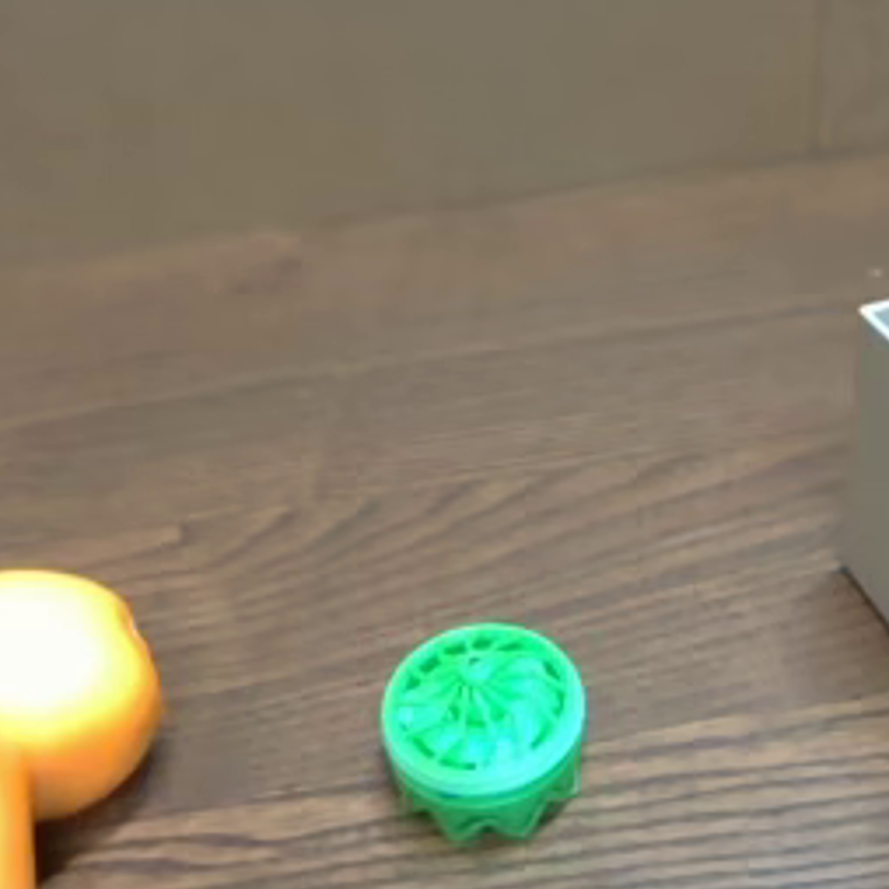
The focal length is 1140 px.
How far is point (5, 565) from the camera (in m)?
0.381
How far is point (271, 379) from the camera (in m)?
0.470
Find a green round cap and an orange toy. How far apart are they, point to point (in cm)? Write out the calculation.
Green round cap: pixel (481, 726), depth: about 27.6 cm
Orange toy: pixel (36, 708), depth: about 26.2 cm
Gap across the image: about 10.3 cm
Depth gap = 27.6 - 26.2 = 1.4 cm
Straight-line distance = sqrt(gap across the image^2 + depth gap^2) = sqrt(10.3^2 + 1.4^2) = 10.4 cm
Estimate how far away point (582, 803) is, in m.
0.283
